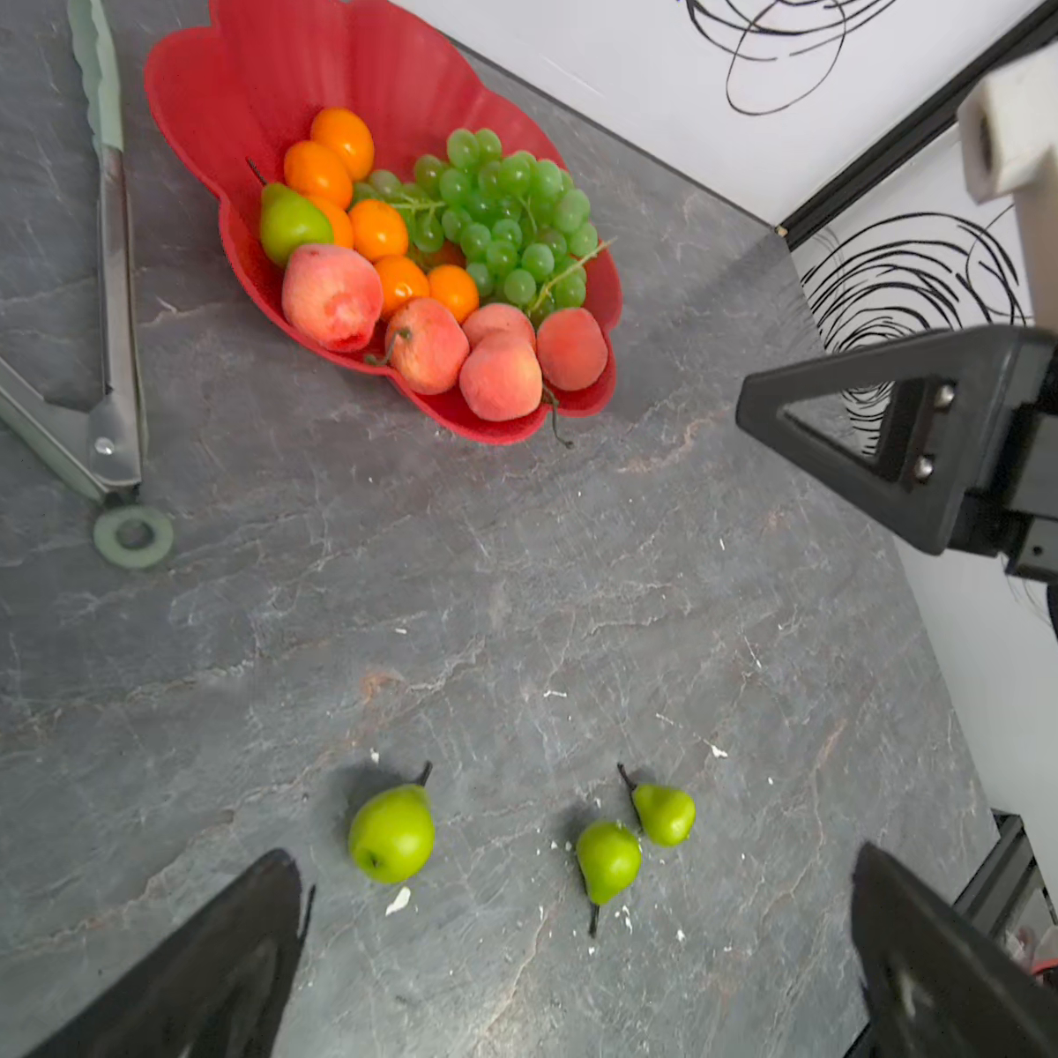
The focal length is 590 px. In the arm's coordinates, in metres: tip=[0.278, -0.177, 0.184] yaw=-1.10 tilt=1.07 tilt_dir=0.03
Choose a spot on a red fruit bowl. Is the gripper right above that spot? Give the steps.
Red fruit bowl: at (241, 78)
Going straight down, the gripper lands at: (274, 863)
Gap right in the image: about -0.088 m
Gap up in the image: about 0.306 m
Image right, in the arm's axes = (cos(yaw), sin(yaw)) = (cos(-1.10), sin(-1.10)) = (0.454, -0.891)
Image up, in the arm's axes = (-sin(yaw), cos(yaw)) = (0.891, 0.454)
Move = gap right * image right + gap up * image up = -0.088 * (0.454, -0.891) + 0.306 * (0.891, 0.454) = (0.233, 0.217) m
New position = tip + move = (0.278, -0.177) + (0.233, 0.217) = (0.511, 0.040) m
Distance to move = sqrt(0.233^2 + 0.217^2) = 0.318 m
Lined up (within 0.02 m)? 0.318 >= 0.02, so no
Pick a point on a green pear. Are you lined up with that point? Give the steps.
Green pear: at (393, 831)
Going straight down, the gripper lands at: (274, 863)
Gap right in the image: about 0.033 m
Gap up in the image: about 0.009 m
Image right, in the arm's axes = (cos(yaw), sin(yaw)) = (cos(-1.10), sin(-1.10)) = (0.454, -0.891)
Image up, in the arm's axes = (-sin(yaw), cos(yaw)) = (0.891, 0.454)
Move = gap right * image right + gap up * image up = 0.033 * (0.454, -0.891) + 0.009 * (0.891, 0.454) = (0.023, -0.025) m
New position = tip + move = (0.278, -0.177) + (0.023, -0.025) = (0.301, -0.202) m
Distance to move = sqrt(0.023^2 + (-0.025)^2) = 0.034 m
Lined up (within 0.02 m)? 0.034 >= 0.02, so no
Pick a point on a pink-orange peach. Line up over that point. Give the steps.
Pink-orange peach: at (499, 372)
Going straight down, the gripper lands at: (274, 863)
Gap right in the image: about 0.045 m
Gap up in the image: about 0.197 m
Image right, in the arm's axes = (cos(yaw), sin(yaw)) = (cos(-1.10), sin(-1.10)) = (0.454, -0.891)
Image up, in the arm's axes = (-sin(yaw), cos(yaw)) = (0.891, 0.454)
Move = gap right * image right + gap up * image up = 0.045 * (0.454, -0.891) + 0.197 * (0.891, 0.454) = (0.196, 0.049) m
New position = tip + move = (0.278, -0.177) + (0.196, 0.049) = (0.474, -0.128) m
Distance to move = sqrt(0.196^2 + 0.049^2) = 0.202 m
Already lined up (within 0.02 m)? 0.202 >= 0.02, so no
